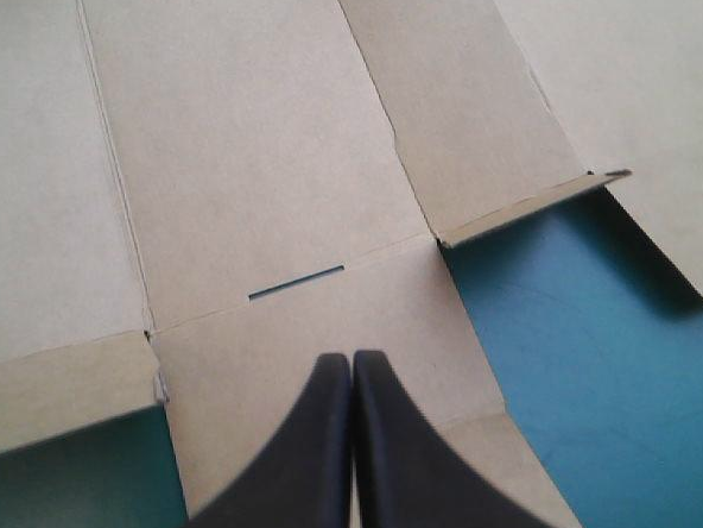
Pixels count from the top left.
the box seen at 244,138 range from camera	375mm
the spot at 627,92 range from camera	392mm
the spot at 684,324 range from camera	356mm
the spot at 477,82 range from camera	394mm
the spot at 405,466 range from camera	78mm
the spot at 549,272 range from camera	366mm
